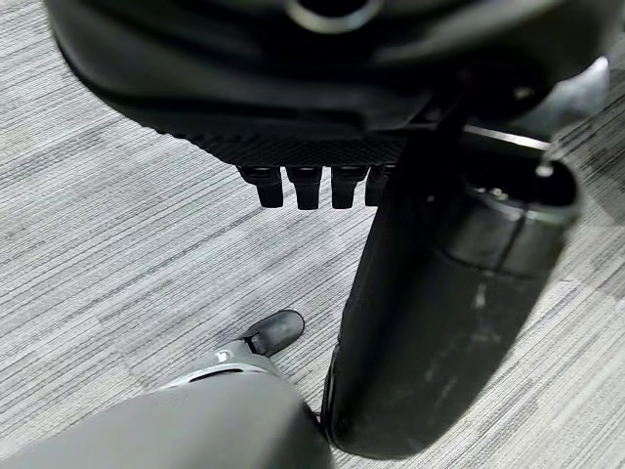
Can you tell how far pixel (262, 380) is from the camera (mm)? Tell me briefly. The camera sees pixel (262, 380) at a depth of 123 mm.
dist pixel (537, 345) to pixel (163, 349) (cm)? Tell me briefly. The estimated distance from pixel (163, 349) to pixel (537, 345) is 77.2 cm.
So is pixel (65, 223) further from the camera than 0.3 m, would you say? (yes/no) yes
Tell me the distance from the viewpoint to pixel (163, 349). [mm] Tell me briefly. In this image, the depth of pixel (163, 349) is roughly 530 mm.
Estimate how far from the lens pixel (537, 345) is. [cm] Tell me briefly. From the viewpoint of this photo, pixel (537, 345) is 66.5 cm away.
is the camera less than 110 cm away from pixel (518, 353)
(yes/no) yes
